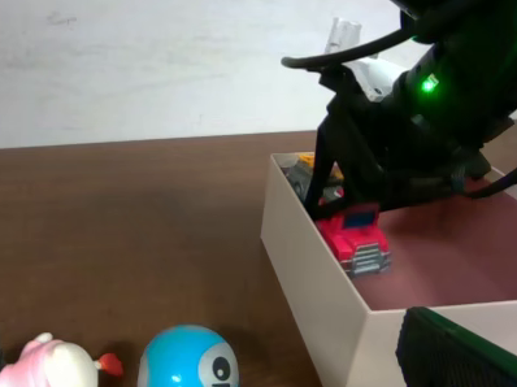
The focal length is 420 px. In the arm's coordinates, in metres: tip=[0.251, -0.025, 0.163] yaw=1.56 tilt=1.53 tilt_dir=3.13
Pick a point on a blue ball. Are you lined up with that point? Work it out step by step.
Blue ball: pixel (189, 372)
Spot straight below the gripper: below the image
Error right in the image ≈ -0.003 m
Error up in the image ≈ 0.082 m
Image right, in the arm's axes = (cos(yaw), sin(yaw)) = (cos(1.56), sin(1.56)) = (0.011, 1.000)
Image up, in the arm's axes = (-sin(yaw), cos(yaw)) = (-1.000, 0.011)
Move = error right × image right + error up × image up = -0.003 × (0.011, 1.000) + 0.082 × (-1.000, 0.011) = (-0.082, -0.002) m
Goal = tip + move = (0.251, -0.025) + (-0.082, -0.002) = (0.169, -0.027) m
Length of the move = √((-0.082)² + (-0.002)²) = 0.082 m
Lined up (within 0.02 m)? 0.082 ≥ 0.02, so no
